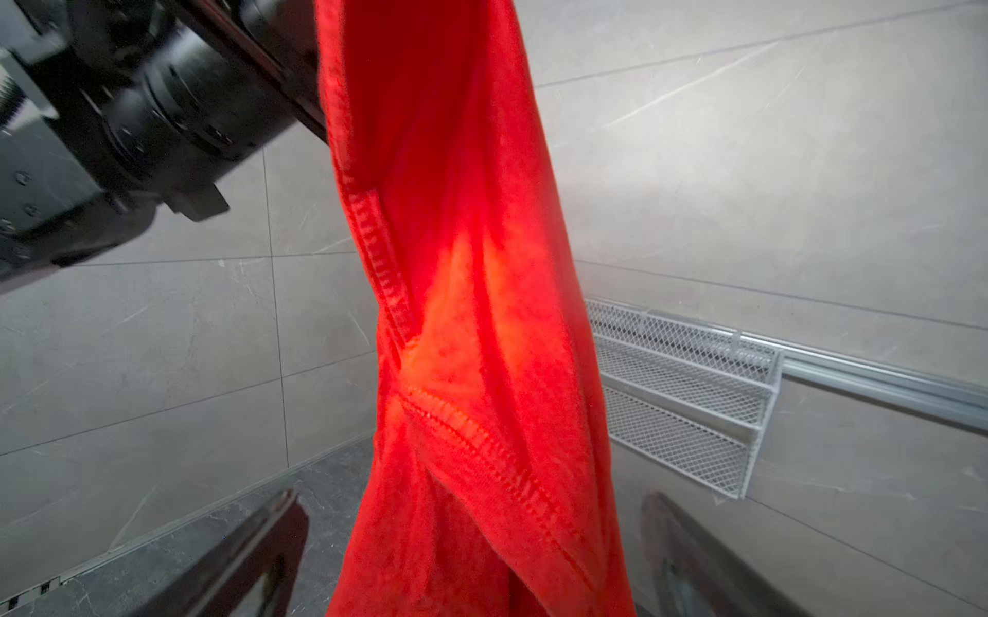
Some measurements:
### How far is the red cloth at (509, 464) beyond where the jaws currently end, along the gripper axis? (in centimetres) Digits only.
2.2

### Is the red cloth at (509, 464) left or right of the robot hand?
right

